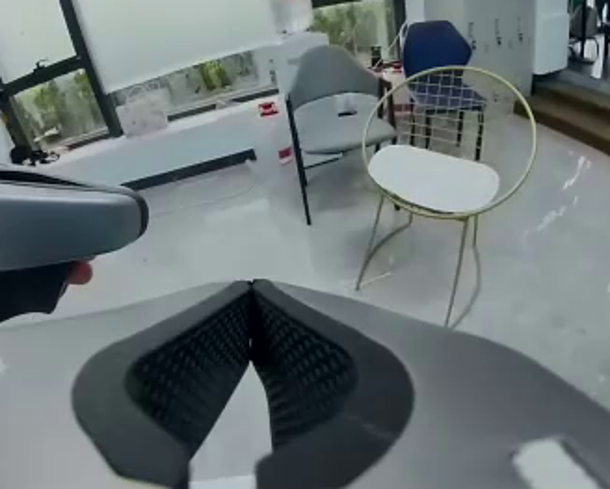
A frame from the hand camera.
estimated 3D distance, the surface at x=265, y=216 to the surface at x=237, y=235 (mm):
191
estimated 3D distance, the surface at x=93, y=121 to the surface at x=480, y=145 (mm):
2732
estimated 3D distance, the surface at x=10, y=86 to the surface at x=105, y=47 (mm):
954
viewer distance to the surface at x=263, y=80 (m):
1.947
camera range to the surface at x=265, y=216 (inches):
61.1
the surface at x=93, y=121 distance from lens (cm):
169.6
